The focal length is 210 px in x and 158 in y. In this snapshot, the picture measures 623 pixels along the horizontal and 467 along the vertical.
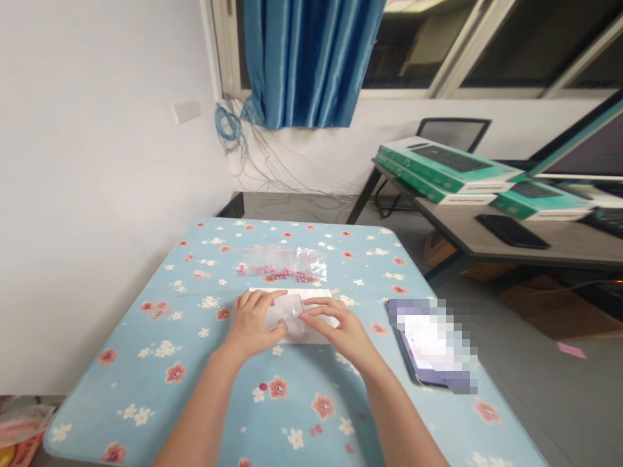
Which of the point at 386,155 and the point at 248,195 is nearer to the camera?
the point at 386,155

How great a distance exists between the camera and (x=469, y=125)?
5.846ft

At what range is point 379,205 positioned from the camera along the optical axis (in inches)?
84.42

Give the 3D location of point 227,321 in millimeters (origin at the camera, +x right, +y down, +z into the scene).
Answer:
(-152, 215, 348)

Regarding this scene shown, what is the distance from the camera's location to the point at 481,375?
1.177 ft

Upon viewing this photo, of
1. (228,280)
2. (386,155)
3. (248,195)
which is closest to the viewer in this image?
(228,280)

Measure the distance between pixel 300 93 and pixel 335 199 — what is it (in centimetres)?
113.8

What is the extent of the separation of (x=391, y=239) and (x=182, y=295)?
0.559 m

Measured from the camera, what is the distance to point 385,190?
2157 mm

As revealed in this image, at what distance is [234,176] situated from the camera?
185.8 cm

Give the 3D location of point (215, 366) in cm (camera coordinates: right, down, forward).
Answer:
(-12.9, 23.9, 25.4)

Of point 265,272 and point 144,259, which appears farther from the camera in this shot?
point 144,259

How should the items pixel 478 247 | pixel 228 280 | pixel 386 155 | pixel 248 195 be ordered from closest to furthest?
pixel 228 280, pixel 478 247, pixel 386 155, pixel 248 195

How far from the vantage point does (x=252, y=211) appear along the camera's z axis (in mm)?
1832

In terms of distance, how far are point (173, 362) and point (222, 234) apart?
1.248 feet

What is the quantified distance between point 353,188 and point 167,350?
2218mm

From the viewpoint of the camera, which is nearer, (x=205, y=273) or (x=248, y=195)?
(x=205, y=273)

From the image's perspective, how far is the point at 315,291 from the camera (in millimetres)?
442

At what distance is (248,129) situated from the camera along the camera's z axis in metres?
1.598

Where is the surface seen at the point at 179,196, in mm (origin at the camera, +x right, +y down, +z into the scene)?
(-610, -235, 847)

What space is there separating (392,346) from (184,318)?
364 millimetres

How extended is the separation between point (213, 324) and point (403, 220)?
1.780 metres

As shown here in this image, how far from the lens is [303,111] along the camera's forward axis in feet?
4.834
